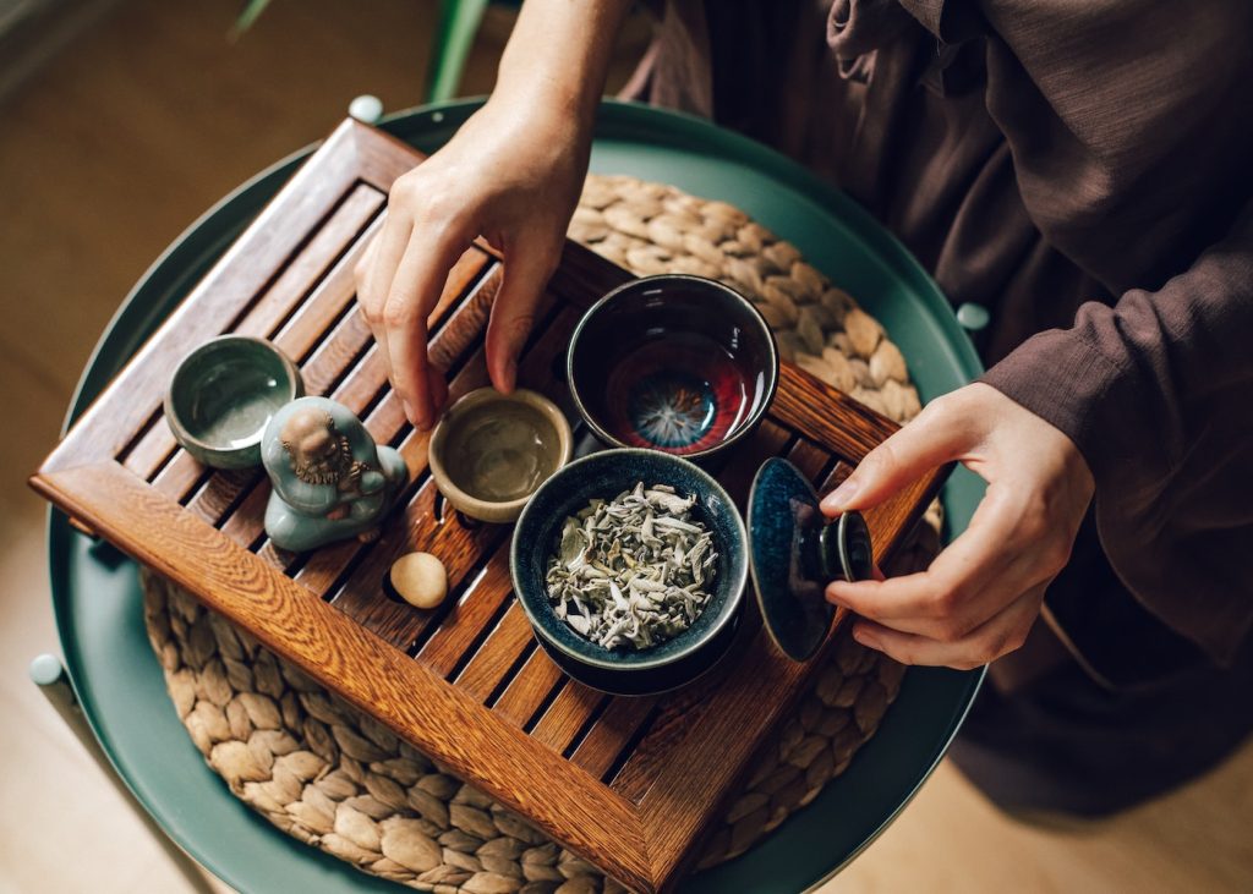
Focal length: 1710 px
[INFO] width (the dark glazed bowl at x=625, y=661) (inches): 4.0
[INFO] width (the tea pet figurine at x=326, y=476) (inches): 2.4
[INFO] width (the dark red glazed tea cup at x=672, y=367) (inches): 3.7
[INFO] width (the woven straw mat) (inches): 14.0
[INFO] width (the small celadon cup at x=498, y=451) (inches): 2.5
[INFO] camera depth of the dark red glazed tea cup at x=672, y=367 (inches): 30.4
